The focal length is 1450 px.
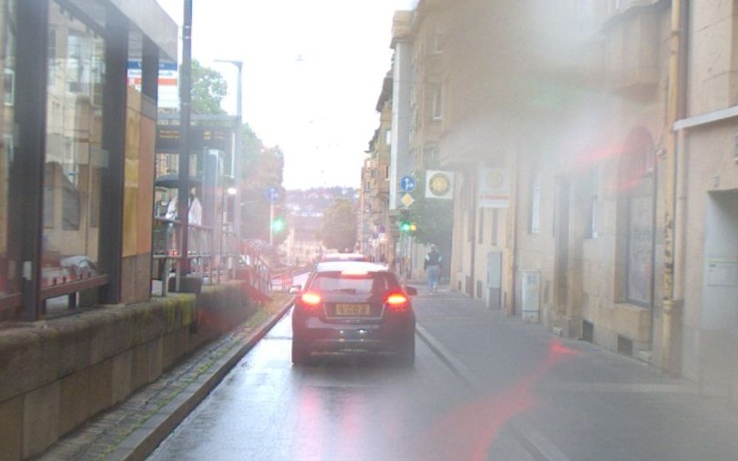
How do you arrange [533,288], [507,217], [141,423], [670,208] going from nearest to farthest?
[141,423], [670,208], [533,288], [507,217]

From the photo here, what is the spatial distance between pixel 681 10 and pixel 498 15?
21114 mm

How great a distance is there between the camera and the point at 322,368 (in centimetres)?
2008

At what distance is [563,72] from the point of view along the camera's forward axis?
2794cm

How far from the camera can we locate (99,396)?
11910 millimetres

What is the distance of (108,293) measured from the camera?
13.3m

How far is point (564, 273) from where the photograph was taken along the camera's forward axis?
91.8ft

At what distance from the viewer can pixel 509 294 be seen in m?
34.8

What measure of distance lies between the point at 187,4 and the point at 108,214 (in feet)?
21.1

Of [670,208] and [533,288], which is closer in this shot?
[670,208]

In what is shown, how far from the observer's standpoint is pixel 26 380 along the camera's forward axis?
8.65 metres

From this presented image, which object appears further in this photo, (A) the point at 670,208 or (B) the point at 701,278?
(A) the point at 670,208

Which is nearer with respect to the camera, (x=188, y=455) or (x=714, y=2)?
(x=188, y=455)

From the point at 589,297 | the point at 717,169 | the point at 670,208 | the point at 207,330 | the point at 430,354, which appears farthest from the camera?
the point at 589,297

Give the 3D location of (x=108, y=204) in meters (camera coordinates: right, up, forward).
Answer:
(-2.41, 0.23, 13.43)

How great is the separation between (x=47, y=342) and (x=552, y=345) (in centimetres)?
1603

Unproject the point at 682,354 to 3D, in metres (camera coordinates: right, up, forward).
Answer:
(4.02, -1.51, 18.45)

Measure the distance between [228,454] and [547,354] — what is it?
36.4 feet

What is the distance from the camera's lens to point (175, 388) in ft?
49.8

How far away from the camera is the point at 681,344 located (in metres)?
18.4

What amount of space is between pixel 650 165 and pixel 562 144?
5960mm

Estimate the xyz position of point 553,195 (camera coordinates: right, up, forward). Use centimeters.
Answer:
(389, 70, 3046)

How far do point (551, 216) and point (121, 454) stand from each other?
2142cm
